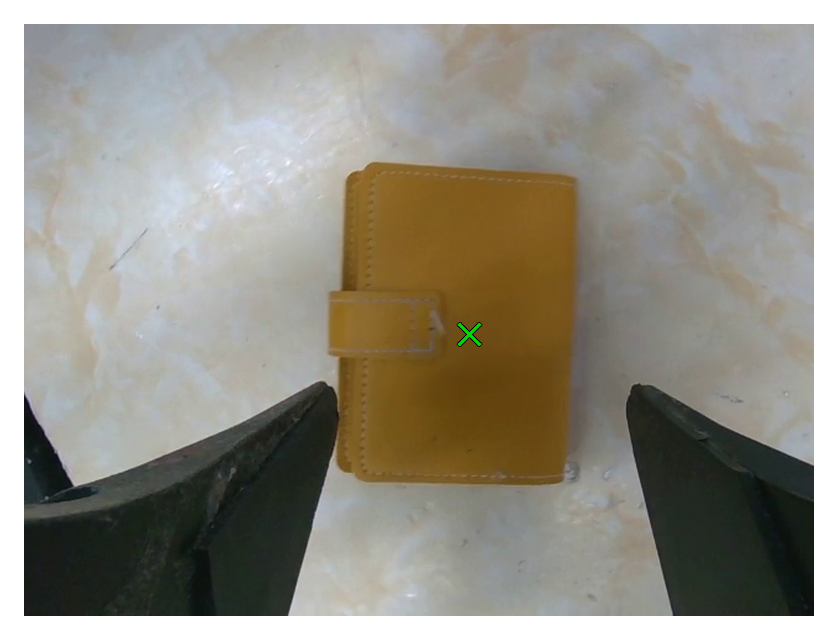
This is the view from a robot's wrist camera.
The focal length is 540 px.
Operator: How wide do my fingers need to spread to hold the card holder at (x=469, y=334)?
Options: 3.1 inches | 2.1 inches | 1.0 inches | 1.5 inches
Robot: 3.1 inches
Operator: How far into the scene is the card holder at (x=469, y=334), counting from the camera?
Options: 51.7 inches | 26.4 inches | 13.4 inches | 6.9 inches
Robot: 6.9 inches
